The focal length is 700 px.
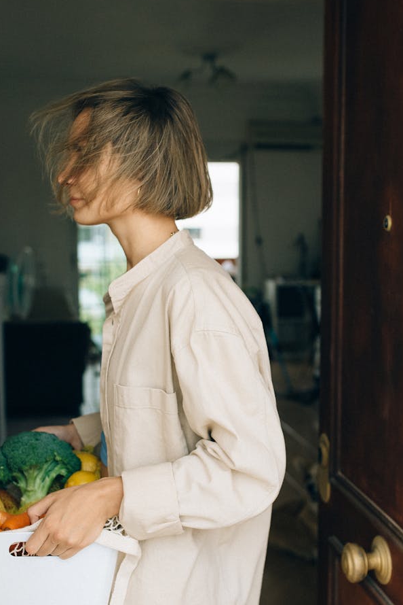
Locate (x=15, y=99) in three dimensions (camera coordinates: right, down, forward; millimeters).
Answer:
(-2200, -2391, 8450)

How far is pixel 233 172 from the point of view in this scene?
9.20 m

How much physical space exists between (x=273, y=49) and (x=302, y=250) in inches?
113

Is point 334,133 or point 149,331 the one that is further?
point 334,133

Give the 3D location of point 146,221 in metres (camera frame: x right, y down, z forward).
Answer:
(-0.09, -0.13, 1.16)

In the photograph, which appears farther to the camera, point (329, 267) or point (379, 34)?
point (329, 267)

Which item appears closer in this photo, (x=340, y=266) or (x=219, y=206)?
(x=340, y=266)

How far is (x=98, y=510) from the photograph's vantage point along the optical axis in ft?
3.09

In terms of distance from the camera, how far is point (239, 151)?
906 centimetres

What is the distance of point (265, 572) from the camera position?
9.57ft

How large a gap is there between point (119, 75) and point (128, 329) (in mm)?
7335

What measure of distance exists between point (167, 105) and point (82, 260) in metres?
7.81

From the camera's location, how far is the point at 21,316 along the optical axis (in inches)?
241

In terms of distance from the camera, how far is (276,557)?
9.87 ft

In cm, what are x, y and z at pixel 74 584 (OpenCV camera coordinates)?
(-17, 38, 93)

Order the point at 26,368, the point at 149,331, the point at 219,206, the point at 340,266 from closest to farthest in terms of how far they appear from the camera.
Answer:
the point at 149,331, the point at 340,266, the point at 26,368, the point at 219,206

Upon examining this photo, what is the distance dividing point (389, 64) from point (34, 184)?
25.8ft

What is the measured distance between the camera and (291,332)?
8881mm

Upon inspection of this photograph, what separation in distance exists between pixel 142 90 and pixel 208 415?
1.76 feet

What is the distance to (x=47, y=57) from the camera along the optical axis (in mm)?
7221

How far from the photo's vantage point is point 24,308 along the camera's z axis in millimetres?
6344

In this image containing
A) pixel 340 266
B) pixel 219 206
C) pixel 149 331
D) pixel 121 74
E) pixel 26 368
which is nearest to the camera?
pixel 149 331

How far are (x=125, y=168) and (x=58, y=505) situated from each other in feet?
1.67
